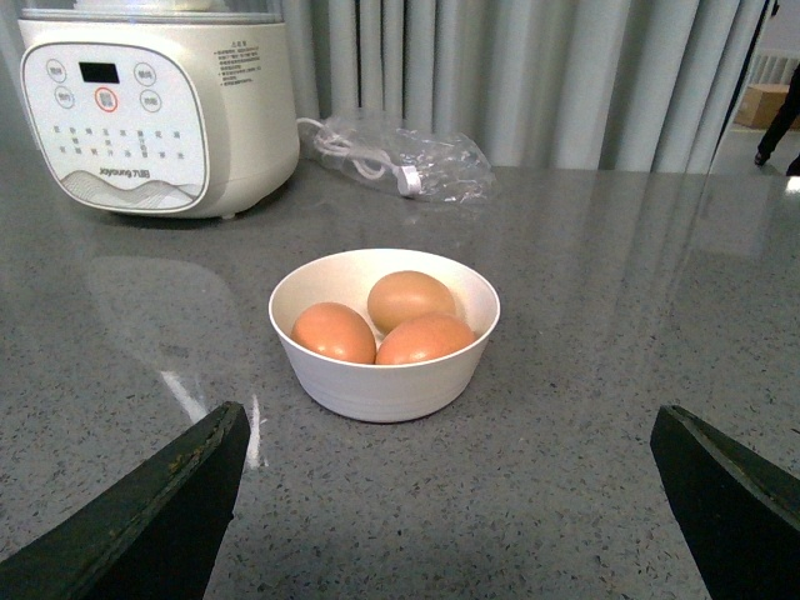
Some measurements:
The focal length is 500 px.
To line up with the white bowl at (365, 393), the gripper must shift left.
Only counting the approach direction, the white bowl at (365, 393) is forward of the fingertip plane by 9.9 centimeters.
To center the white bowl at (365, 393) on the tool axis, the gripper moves 2.4 centimeters to the left and 7.6 centimeters down.
